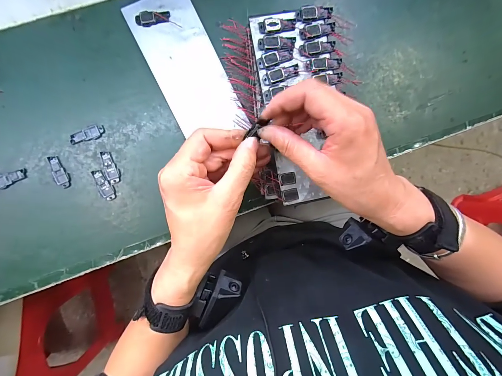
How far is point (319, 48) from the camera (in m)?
0.27
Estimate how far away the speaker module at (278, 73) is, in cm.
27.1
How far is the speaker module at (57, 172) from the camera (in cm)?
30.4
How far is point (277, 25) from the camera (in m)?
0.27
